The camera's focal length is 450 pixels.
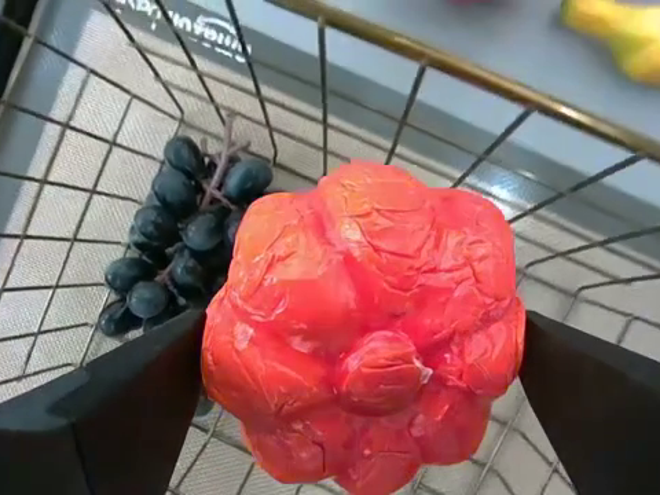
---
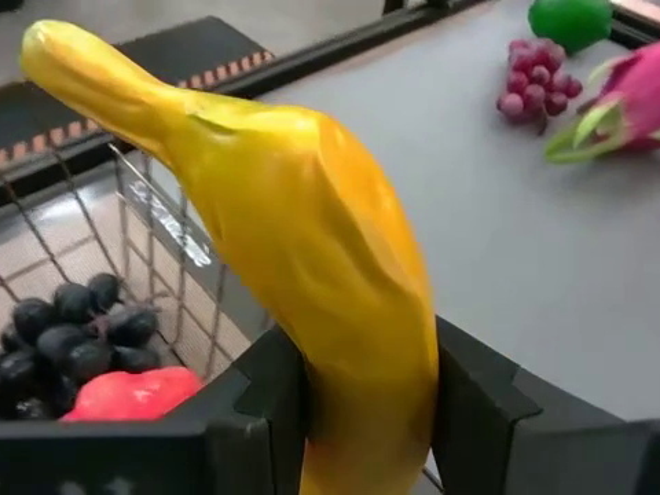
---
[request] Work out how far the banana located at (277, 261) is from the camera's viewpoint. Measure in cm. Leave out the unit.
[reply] 7.4
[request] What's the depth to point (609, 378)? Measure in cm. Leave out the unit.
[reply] 28.2
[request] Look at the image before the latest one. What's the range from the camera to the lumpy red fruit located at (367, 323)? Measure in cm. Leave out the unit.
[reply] 8.5
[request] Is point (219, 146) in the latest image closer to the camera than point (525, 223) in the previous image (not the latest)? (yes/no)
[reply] yes
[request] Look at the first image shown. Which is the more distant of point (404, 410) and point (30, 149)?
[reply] point (30, 149)
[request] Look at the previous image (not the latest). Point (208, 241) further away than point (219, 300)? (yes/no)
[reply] yes
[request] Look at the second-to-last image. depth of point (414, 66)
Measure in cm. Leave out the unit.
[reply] 23.4
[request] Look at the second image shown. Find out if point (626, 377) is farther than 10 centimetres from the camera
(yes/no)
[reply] yes
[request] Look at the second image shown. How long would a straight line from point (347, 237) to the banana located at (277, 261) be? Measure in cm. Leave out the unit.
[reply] 1.2
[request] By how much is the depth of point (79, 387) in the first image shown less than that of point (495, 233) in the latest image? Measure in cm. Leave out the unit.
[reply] 29.0
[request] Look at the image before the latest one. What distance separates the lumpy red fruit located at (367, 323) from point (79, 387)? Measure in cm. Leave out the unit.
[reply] 4.9
